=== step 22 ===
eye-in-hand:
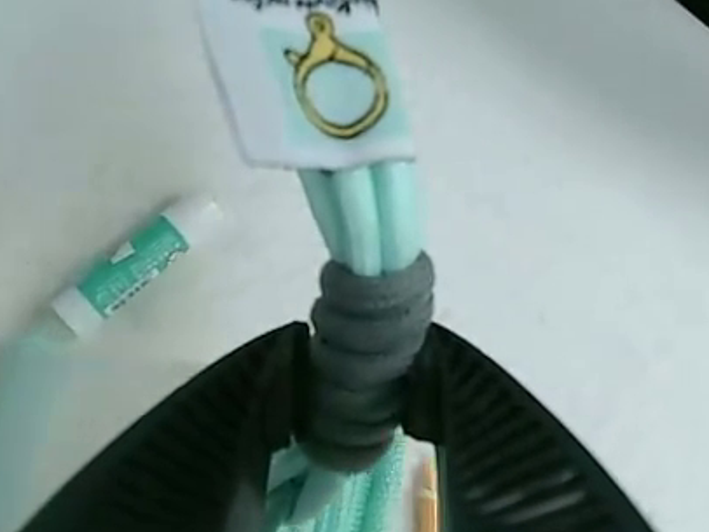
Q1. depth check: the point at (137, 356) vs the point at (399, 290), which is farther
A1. The point at (137, 356).

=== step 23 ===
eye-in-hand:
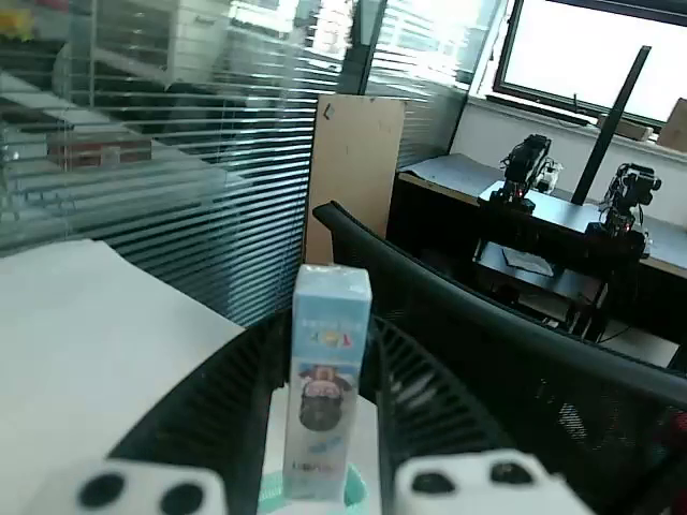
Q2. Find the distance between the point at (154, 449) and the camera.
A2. 8.0cm.

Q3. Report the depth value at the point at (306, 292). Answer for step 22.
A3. 37.0cm.

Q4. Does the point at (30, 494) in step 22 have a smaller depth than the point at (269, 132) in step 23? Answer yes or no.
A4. Yes.

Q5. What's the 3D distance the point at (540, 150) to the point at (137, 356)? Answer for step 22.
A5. 22.4cm.

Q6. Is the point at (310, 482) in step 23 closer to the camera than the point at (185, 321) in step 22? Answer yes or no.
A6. Yes.

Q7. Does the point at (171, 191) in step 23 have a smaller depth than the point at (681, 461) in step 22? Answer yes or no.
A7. No.

